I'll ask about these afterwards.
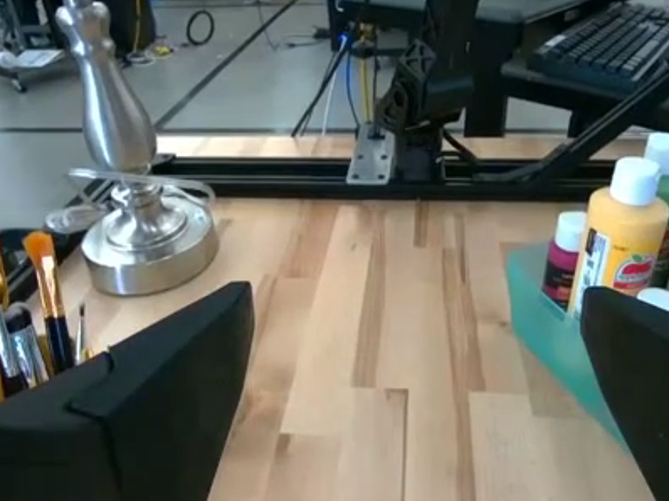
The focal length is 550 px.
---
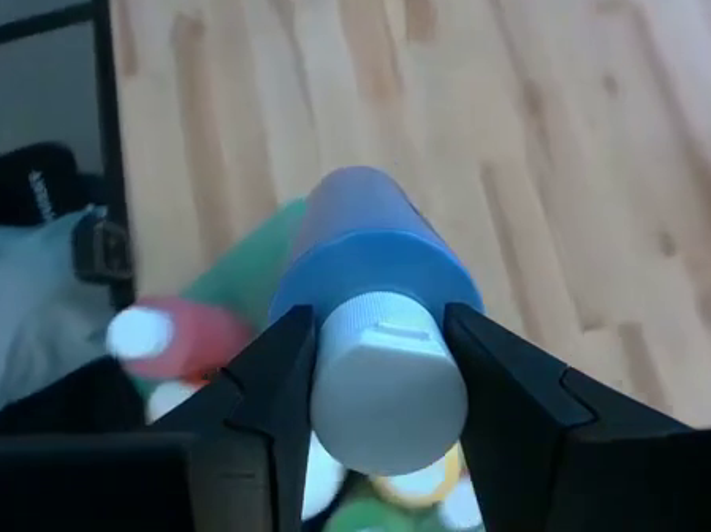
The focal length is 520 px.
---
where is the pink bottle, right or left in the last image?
Left

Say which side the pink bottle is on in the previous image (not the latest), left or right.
Right

